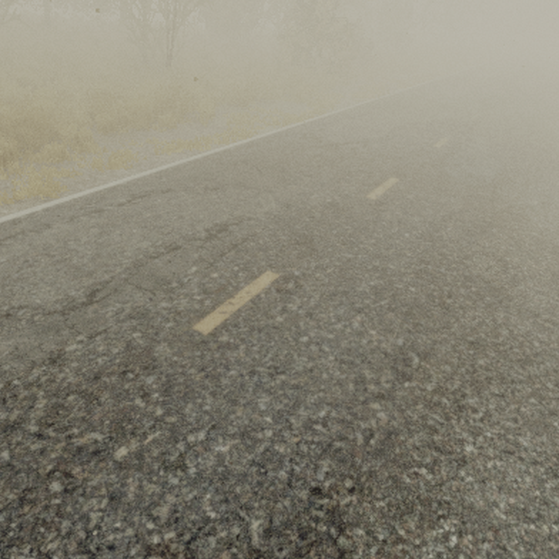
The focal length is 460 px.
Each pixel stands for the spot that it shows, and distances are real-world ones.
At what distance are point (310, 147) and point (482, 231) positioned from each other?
4668 millimetres

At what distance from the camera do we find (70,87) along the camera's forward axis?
43.9ft

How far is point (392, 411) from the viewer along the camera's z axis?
3.87 m

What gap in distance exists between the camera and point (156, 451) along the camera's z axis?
3136 millimetres

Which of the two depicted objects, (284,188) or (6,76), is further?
(6,76)

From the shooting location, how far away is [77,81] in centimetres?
1400

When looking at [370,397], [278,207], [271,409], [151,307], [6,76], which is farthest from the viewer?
[6,76]

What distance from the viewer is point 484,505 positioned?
10.5ft

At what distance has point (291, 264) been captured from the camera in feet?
19.2

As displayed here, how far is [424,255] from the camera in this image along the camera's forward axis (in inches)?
261

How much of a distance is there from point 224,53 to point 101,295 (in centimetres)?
2203

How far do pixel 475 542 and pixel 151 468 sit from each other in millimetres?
2275

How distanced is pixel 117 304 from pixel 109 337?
0.55m

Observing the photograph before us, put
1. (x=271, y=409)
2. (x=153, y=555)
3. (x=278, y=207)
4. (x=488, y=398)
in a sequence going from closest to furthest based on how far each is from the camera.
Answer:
(x=153, y=555) < (x=271, y=409) < (x=488, y=398) < (x=278, y=207)

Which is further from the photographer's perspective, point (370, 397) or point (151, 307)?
point (151, 307)

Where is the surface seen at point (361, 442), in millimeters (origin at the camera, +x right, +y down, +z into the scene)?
(651, 1308, 3511)

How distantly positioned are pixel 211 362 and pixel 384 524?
76.9 inches

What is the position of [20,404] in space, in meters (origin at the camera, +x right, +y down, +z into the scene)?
(-1.99, 0.96, 3.34)

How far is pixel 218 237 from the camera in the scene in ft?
20.6

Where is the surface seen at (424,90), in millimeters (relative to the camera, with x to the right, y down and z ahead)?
(6263, -8042, 21460)

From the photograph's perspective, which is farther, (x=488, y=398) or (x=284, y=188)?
(x=284, y=188)
